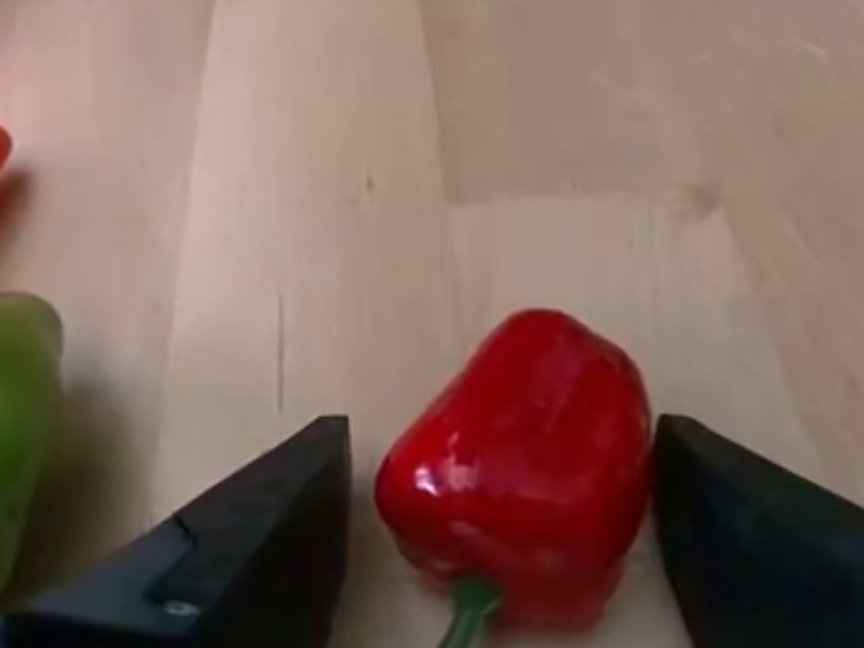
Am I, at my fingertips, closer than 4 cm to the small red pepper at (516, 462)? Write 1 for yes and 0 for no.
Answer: 1
